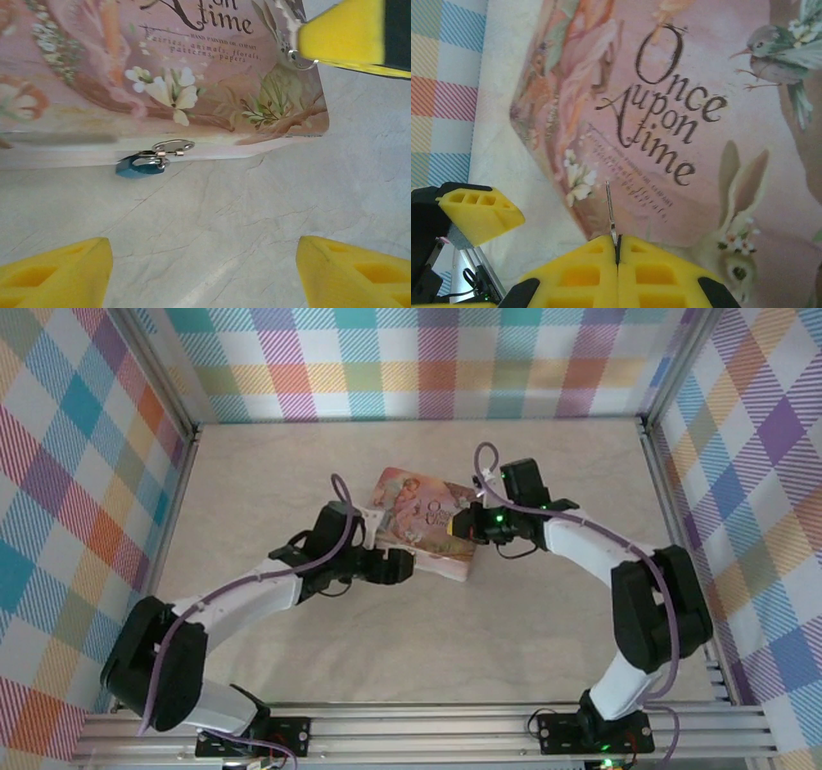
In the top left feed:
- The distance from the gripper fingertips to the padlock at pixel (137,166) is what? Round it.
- The padlock at pixel (137,166) lies roughly 7 centimeters from the fingertips.
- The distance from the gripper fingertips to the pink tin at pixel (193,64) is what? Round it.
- The pink tin at pixel (193,64) lies roughly 9 centimeters from the fingertips.
